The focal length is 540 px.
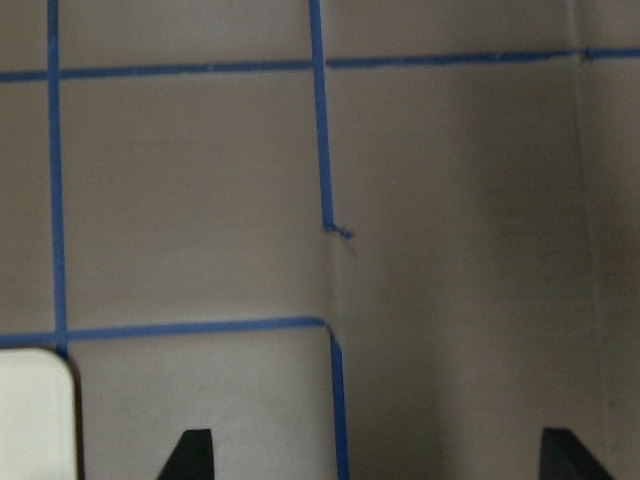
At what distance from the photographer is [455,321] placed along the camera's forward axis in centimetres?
48.1

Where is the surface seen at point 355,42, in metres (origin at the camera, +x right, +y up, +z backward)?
(0.033, 0.184, -0.502)

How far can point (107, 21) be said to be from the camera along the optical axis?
0.506m

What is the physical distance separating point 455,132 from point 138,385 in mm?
365

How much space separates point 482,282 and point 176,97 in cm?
32.6

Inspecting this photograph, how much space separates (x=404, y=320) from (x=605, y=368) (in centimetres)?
18.9

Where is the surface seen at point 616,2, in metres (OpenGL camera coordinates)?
(0.283, 0.227, -0.505)

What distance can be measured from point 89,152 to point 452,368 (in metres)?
0.381

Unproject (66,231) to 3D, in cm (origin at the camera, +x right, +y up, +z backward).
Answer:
(-22.6, 0.8, -49.0)

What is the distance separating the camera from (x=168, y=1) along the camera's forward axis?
19.96 inches

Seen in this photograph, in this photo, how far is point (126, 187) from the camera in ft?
1.616

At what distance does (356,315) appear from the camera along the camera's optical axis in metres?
0.482

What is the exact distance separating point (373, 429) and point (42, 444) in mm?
290

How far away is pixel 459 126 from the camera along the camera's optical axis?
0.495 m

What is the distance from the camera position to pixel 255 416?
47.7cm

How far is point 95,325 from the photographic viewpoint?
0.483 m

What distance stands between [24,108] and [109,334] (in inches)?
8.64

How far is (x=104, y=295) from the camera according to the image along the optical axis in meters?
0.485
